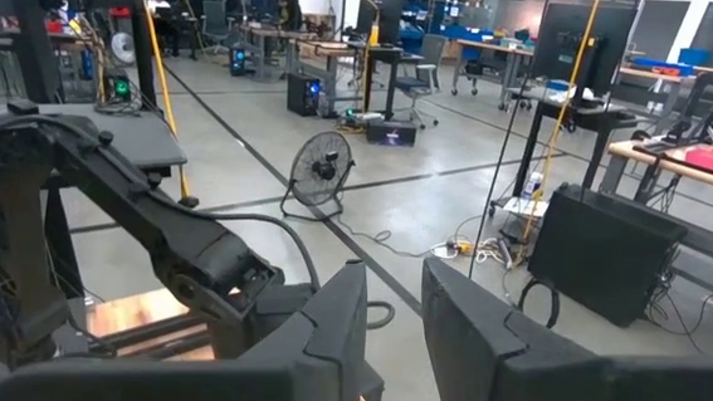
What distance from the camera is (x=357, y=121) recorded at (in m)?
4.893

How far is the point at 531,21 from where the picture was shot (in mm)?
5653

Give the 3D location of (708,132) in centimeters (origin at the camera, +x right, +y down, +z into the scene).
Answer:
(200.7, -38.7, 229.5)

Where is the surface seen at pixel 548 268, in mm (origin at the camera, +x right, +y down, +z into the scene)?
(1138, 401, 2390)

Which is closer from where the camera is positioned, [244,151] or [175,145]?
[175,145]

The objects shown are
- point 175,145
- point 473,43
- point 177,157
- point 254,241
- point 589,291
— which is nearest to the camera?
point 177,157

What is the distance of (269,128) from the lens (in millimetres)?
4681

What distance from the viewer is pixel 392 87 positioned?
4910 mm

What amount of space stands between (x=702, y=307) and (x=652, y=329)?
46.8cm

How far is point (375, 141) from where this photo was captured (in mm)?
4648

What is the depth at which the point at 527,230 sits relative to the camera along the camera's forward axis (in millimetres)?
2681

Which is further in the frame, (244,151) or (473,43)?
(473,43)

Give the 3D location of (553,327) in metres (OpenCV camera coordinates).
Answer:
(1.026, 0.659, 2.090)

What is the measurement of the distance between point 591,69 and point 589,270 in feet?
3.694

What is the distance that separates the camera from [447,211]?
10.540 feet

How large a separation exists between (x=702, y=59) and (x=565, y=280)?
171.91 inches

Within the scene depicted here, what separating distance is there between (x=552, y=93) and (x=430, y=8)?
3864 millimetres

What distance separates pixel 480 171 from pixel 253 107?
10.100 ft

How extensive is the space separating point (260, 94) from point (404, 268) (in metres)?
4.434

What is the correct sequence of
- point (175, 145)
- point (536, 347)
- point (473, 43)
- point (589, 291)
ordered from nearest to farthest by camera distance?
point (536, 347) < point (175, 145) < point (589, 291) < point (473, 43)

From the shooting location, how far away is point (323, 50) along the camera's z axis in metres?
5.005

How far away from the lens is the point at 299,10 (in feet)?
18.709

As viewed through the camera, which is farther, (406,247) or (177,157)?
(406,247)
